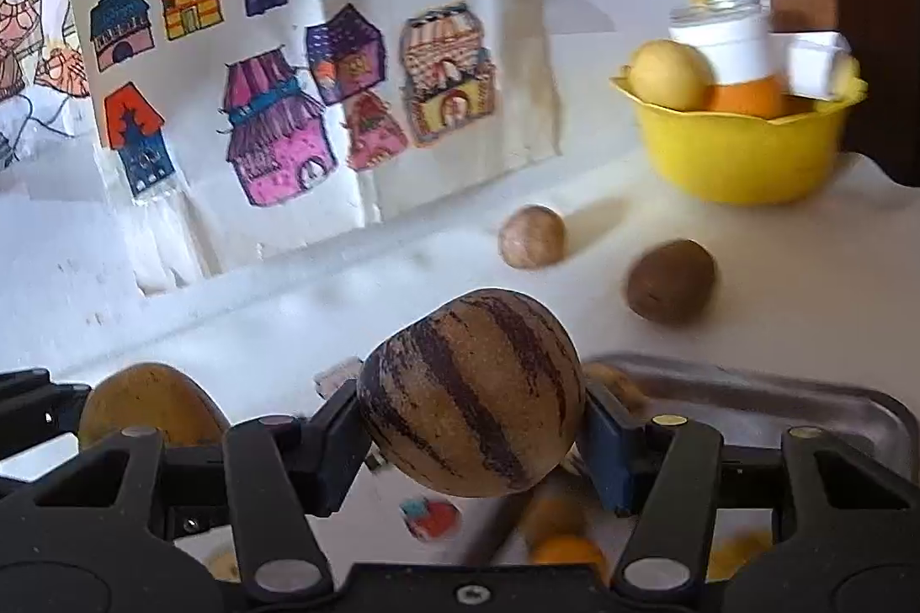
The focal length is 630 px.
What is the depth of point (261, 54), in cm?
40.6
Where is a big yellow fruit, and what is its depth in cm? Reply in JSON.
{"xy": [669, 74], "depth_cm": 42.2}
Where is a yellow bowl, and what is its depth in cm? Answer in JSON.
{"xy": [720, 158], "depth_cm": 43.8}
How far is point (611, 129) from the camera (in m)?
0.578
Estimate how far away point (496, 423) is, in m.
0.113
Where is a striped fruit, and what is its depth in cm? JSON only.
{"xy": [473, 397], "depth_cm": 11.3}
